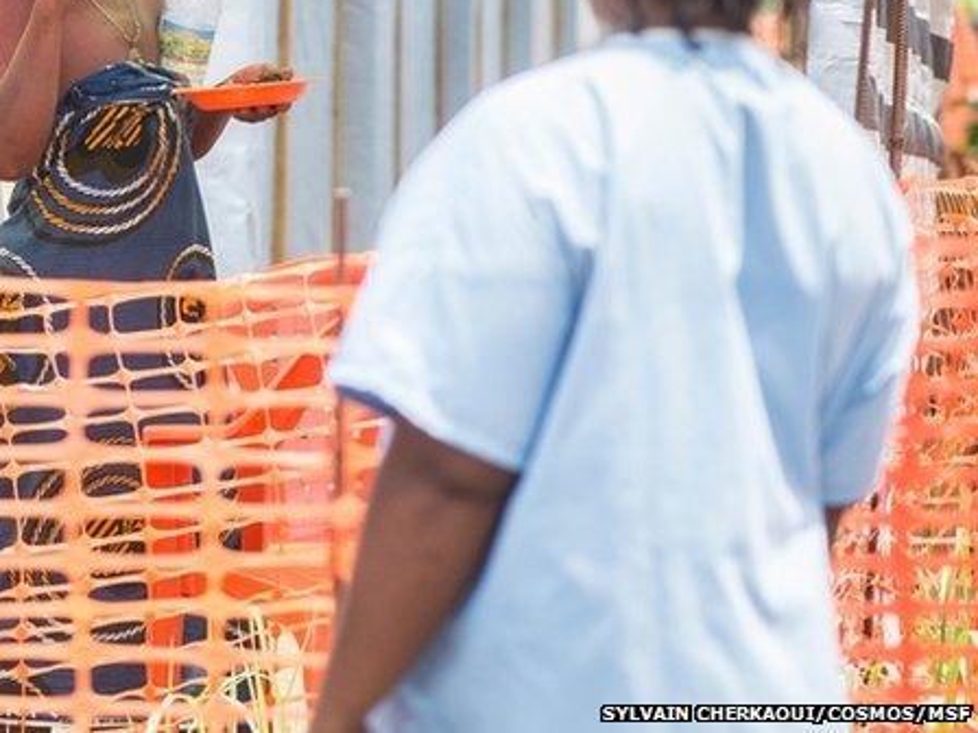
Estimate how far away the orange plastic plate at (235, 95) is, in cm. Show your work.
Endpoints: (178, 94), (307, 85)
Real span ≈ 26.2 cm
Span in pixels = √((307 − 178)² + (94 − 85)²) = 129 px
Focal length ≈ 5110 px
Distance = focal length × real span / span in pixels = 5110 × 26.2 / 129 = 1037.8 cm
